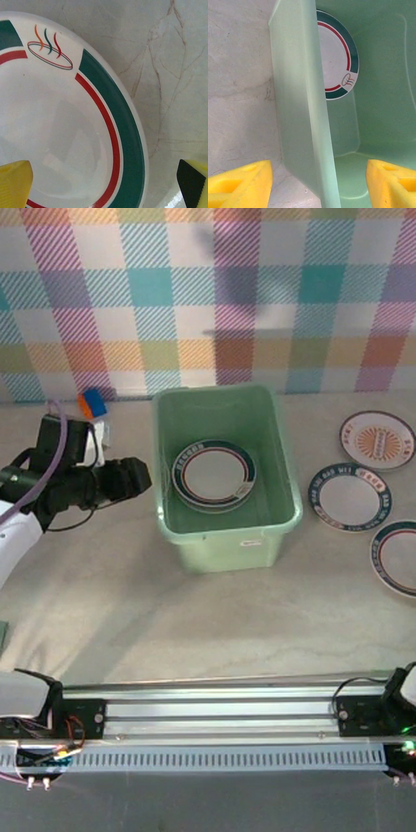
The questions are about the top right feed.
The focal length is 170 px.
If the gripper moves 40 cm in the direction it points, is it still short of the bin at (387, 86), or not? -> No
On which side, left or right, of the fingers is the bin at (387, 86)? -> right
